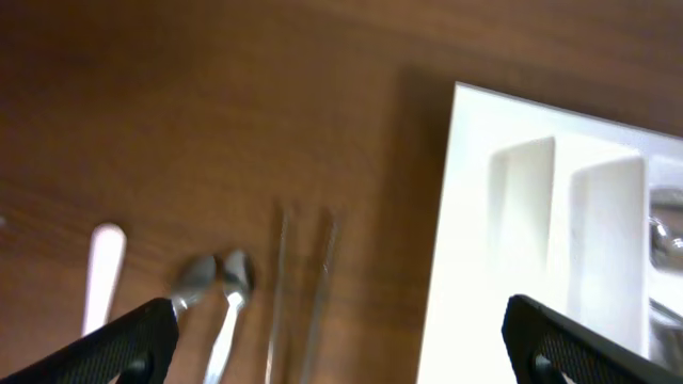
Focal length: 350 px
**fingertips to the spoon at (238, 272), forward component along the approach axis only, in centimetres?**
~14.9 cm.

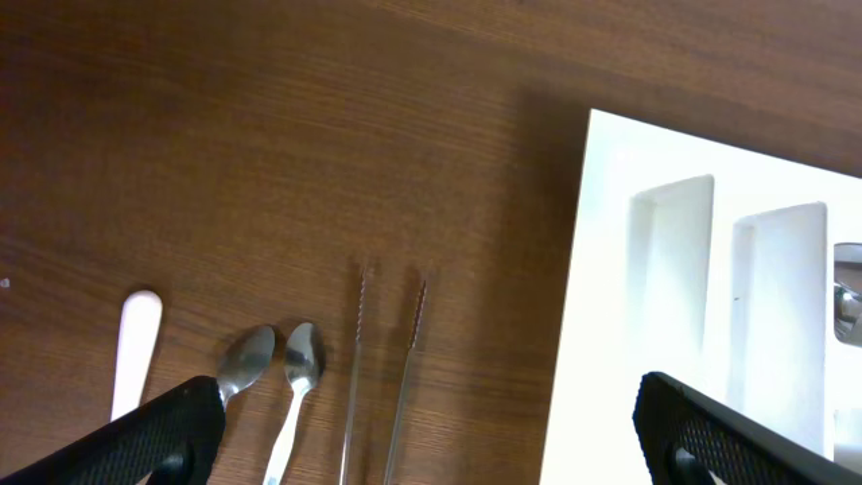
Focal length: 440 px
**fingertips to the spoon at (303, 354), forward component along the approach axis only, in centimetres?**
~14.6 cm.

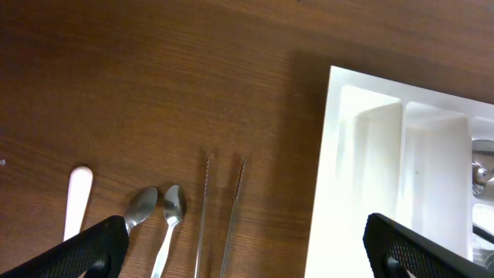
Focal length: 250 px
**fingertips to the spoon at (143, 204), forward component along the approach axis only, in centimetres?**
~14.0 cm.

